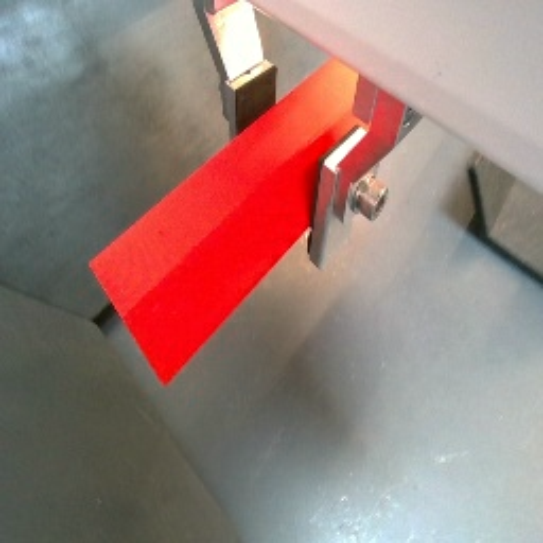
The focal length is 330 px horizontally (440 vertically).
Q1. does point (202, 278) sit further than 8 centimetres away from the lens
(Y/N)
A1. Y

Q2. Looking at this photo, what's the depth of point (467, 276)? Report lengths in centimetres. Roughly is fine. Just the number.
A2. 21

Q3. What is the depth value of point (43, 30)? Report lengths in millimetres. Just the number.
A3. 173

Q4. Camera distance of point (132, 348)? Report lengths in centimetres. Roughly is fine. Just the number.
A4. 19

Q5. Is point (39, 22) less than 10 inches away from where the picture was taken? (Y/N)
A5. Y

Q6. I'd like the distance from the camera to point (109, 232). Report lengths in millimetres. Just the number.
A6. 189

